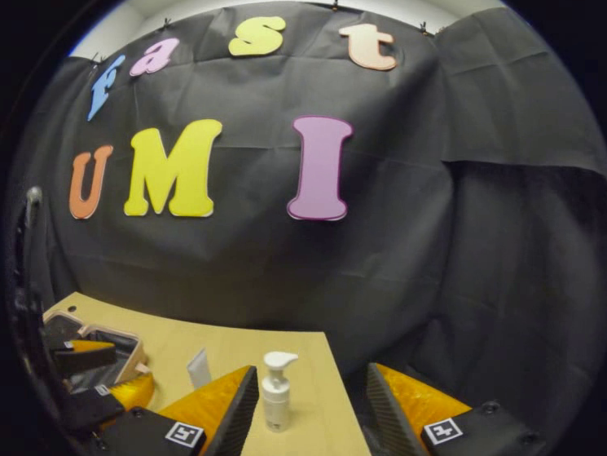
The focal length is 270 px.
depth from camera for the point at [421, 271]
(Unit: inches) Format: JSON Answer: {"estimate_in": 33}
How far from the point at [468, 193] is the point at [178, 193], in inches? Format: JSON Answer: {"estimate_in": 39}
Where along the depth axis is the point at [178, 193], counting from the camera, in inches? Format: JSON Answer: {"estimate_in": 29}
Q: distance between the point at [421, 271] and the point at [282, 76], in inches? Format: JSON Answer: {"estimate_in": 37}
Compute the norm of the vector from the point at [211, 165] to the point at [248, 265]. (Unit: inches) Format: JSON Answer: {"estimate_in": 15}
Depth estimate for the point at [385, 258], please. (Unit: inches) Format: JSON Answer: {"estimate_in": 32}
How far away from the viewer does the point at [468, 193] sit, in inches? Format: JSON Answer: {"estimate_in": 31}
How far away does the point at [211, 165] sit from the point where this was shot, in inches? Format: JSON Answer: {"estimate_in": 29}
